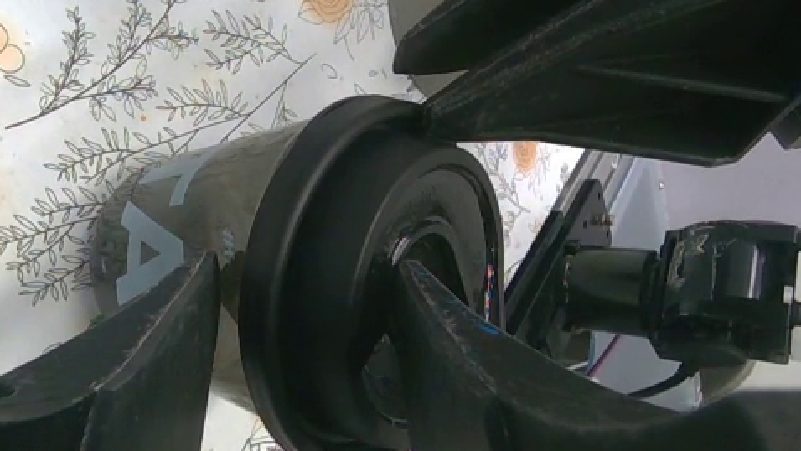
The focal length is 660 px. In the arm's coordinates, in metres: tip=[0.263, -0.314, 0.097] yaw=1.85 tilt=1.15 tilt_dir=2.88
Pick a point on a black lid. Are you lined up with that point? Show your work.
Black lid: pixel (367, 195)
Spot straight below the gripper: (124, 256)
Offset right in the picture: about -0.002 m
Offset up in the picture: about 0.017 m
Picture right, in the arm's axes = (cos(yaw), sin(yaw)) = (cos(1.85), sin(1.85)) = (-0.276, 0.961)
Picture up, in the arm's axes = (-sin(yaw), cos(yaw)) = (-0.961, -0.276)
Move = offset right * picture right + offset up * picture up = -0.002 * (-0.276, 0.961) + 0.017 * (-0.961, -0.276) = (-0.016, -0.007) m
New position = tip + move = (0.263, -0.314) + (-0.016, -0.007) = (0.247, -0.321) m
Distance to move = sqrt((-0.016)^2 + (-0.007)^2) = 0.017 m
Lined up (within 0.02 m)? 0.017 < 0.02, so yes
